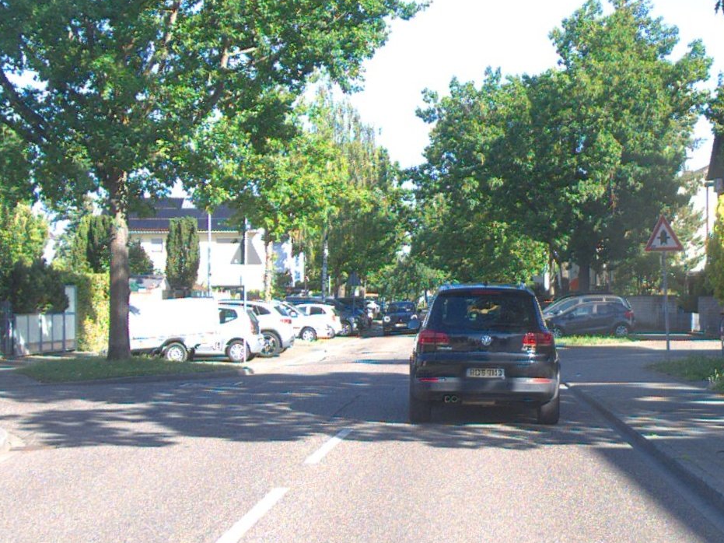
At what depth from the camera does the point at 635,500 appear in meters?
9.34

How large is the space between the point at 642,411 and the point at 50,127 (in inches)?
590

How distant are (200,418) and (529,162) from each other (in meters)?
37.8

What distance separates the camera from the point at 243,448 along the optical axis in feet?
41.3

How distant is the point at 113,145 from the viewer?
28.4 metres

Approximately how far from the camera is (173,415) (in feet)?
55.0

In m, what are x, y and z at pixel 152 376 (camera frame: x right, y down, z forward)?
(-4.15, 1.98, 25.34)

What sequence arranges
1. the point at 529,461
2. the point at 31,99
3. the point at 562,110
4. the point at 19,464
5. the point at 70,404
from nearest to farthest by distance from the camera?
the point at 529,461 → the point at 19,464 → the point at 70,404 → the point at 31,99 → the point at 562,110

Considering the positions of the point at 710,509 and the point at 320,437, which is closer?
the point at 710,509

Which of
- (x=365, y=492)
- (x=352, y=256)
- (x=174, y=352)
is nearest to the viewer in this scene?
(x=365, y=492)

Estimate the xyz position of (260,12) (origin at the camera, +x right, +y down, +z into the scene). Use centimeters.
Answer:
(-210, -512, 2646)

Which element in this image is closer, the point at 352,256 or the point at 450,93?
the point at 450,93

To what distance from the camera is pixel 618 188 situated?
52647 millimetres

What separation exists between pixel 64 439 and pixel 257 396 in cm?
529

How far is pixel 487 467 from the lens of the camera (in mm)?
10994

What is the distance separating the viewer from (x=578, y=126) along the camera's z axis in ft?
175

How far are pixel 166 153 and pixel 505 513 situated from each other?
18536 mm

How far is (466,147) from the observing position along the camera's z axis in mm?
59124

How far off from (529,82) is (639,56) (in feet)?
19.1

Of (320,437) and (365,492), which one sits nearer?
(365,492)

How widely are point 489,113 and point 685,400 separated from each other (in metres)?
40.2

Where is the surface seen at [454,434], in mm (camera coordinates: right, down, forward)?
(1004, 1689, 13593)

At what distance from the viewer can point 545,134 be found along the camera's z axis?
5267cm
